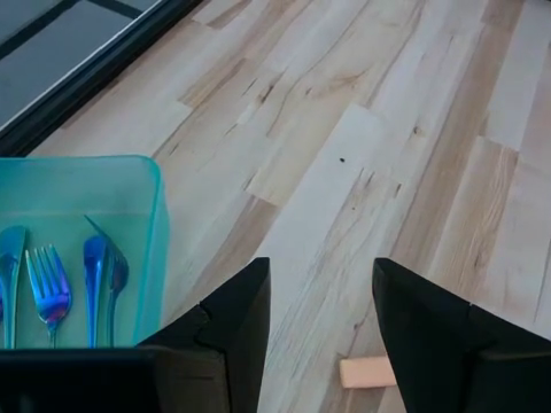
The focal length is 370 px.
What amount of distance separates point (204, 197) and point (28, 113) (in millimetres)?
188

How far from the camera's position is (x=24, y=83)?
5.161ft

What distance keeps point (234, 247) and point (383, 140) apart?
183 millimetres

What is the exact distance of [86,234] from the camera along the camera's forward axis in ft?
1.00

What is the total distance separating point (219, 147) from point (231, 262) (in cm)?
11.7

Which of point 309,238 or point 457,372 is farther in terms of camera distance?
point 309,238

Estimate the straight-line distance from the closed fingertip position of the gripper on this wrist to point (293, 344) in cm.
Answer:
18.0

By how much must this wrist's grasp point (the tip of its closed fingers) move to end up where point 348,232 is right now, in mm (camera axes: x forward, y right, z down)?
(207, 48, 2)

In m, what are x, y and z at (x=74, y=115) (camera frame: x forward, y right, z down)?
(0.371, -0.198, -0.090)

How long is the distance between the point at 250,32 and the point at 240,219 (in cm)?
24.8

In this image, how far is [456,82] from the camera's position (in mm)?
411

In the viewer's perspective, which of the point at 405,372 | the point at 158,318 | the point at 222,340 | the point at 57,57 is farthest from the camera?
the point at 57,57

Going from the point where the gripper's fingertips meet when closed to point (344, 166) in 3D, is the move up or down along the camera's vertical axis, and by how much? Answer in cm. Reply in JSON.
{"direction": "up", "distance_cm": 5.7}

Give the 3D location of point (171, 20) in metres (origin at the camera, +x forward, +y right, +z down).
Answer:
(0.437, -0.121, -0.218)

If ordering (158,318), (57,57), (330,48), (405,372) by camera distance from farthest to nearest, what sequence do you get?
(57,57) → (330,48) → (158,318) → (405,372)

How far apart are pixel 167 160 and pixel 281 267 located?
148mm

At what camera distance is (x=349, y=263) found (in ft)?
0.99

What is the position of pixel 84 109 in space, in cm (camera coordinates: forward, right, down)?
(37.4, -19.0, -9.6)

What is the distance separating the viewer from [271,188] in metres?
0.34

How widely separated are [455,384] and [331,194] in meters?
0.28

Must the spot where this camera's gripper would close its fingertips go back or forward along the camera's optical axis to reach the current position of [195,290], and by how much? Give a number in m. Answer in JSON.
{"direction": "forward", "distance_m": 0.179}

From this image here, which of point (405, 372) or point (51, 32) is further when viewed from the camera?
point (51, 32)

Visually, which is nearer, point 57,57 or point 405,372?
point 405,372

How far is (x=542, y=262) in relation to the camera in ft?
1.01

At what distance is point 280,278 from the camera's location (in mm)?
294

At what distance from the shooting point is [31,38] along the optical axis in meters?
1.70

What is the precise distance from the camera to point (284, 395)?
9.98 inches
